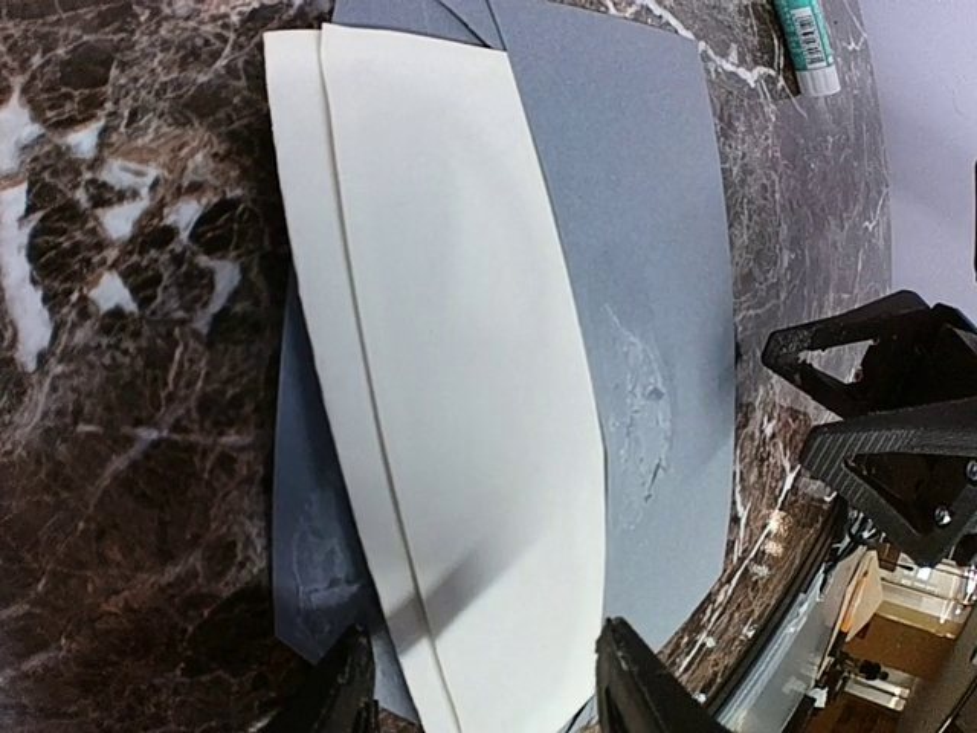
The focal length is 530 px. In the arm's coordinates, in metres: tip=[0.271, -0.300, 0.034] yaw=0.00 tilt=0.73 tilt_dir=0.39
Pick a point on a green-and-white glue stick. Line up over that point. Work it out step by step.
Green-and-white glue stick: at (805, 60)
Where the gripper would land: (447, 617)
Error right in the picture ≈ 0.215 m
Error up in the picture ≈ 0.187 m
Picture right, in the arm's axes = (cos(yaw), sin(yaw)) = (cos(0.00), sin(0.00)) = (1.000, 0.000)
Picture up, in the arm's axes = (-sin(yaw), cos(yaw)) = (0.000, 1.000)
Move = error right × picture right + error up × picture up = 0.215 × (1.000, 0.000) + 0.187 × (0.000, 1.000) = (0.215, 0.187) m
Target = tip + move = (0.271, -0.300) + (0.215, 0.187) = (0.486, -0.113) m
Length of the move = √(0.215² + 0.187²) = 0.285 m
Lined up before moving (within 0.02 m)? 0.285 ≥ 0.02, so no
